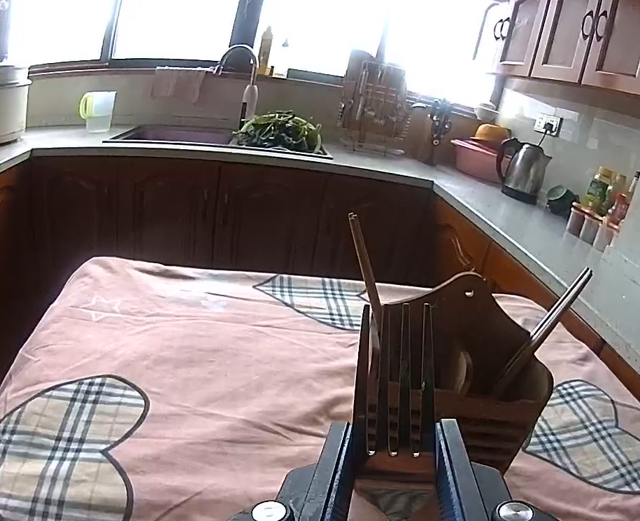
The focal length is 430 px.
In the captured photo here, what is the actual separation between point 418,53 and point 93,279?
1.927 meters

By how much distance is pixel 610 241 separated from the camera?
1.031m

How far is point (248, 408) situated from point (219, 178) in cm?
107.8

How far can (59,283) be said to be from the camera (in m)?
1.420

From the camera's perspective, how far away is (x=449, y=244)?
1283 mm

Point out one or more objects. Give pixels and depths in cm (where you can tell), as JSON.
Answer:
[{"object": "wooden utensil holder", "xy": [481, 381]}, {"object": "sink", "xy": [180, 134]}, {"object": "pink cloth", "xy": [187, 367], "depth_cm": 45.0}, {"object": "metal fork", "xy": [401, 395], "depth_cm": 12.8}]

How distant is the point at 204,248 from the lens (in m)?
1.464

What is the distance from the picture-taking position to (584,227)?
113.1 cm

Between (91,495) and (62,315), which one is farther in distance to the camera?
(62,315)

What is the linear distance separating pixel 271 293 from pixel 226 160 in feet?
2.741

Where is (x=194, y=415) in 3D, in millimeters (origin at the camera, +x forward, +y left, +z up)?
(385, 125, -143)

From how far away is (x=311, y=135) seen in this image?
1.583 meters

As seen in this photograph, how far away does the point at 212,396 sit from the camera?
414 millimetres

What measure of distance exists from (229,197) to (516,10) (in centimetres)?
135.4

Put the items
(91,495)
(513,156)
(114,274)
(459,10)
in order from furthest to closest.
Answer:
1. (459,10)
2. (513,156)
3. (114,274)
4. (91,495)

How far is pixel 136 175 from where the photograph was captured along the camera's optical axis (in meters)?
1.322

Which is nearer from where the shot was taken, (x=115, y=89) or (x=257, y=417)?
(x=257, y=417)

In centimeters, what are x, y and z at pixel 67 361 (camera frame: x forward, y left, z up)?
(41.6, 28.8, -9.9)
